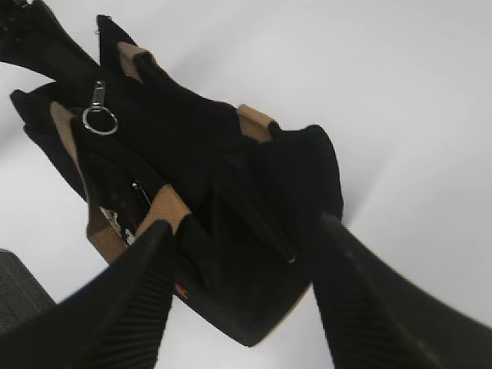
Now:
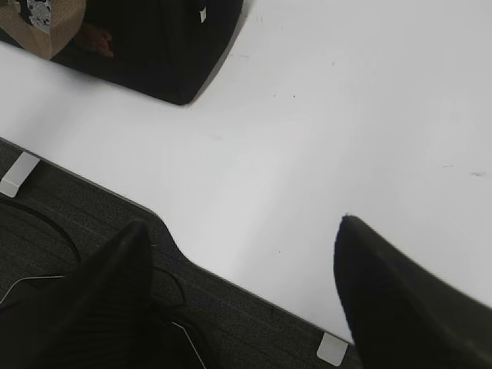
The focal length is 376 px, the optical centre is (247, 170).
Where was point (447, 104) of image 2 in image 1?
out of view
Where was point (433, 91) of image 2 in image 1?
out of view
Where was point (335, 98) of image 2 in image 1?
hidden
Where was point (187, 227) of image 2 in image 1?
out of view
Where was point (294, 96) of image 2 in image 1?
hidden
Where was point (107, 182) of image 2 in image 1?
out of view
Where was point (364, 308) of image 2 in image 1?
on the gripper
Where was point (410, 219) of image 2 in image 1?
out of view
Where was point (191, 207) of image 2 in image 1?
out of view
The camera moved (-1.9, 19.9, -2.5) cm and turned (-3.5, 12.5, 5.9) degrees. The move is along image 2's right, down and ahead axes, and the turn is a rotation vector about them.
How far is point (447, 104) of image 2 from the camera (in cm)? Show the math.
In image 1: out of view, so can't triangulate
Depth by eye ≈ 37.7 cm
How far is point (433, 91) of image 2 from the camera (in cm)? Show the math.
In image 1: out of view, so can't triangulate
Depth by eye ≈ 38.5 cm
